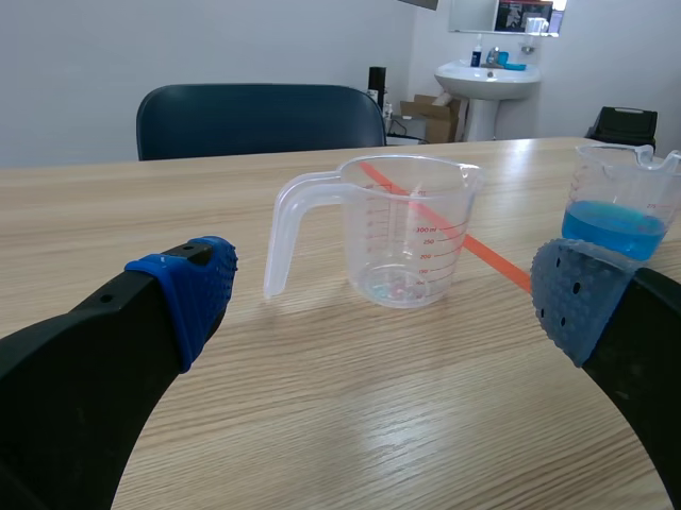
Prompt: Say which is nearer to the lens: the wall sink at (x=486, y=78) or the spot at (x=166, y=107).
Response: The spot at (x=166, y=107).

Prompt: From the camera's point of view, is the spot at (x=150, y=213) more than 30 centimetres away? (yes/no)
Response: Yes.

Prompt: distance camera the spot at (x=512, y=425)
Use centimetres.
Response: 20.7 centimetres.

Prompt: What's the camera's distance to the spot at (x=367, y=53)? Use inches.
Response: 73.2 inches.

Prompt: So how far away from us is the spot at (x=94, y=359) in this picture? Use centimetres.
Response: 7.1 centimetres.

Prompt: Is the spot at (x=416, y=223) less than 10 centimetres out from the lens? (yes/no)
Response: No.

